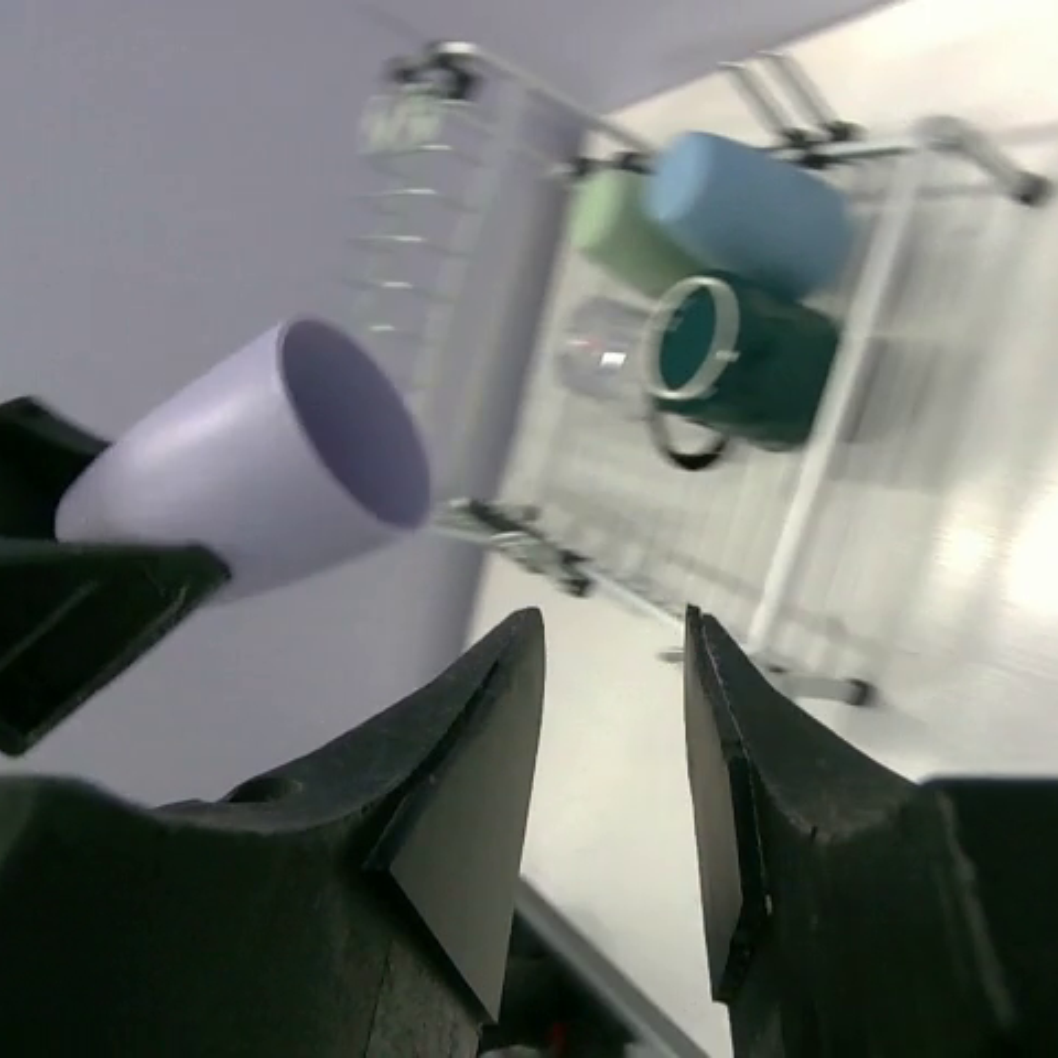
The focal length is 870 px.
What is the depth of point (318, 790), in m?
0.074
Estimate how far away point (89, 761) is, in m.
0.722
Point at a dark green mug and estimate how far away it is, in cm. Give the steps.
Pixel: (739, 358)
Edges: (709, 429), (760, 290)
Size in the image = sqrt((760 - 709)^2 + (429 - 290)^2) = 148 px
Physical size: about 7.8 cm
Depth = focal length * physical size / size in the image = 870 * 7.8 / 148 = 45.9 cm
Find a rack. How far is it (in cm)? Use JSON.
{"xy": [587, 494], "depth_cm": 75.9}
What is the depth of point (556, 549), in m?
0.644
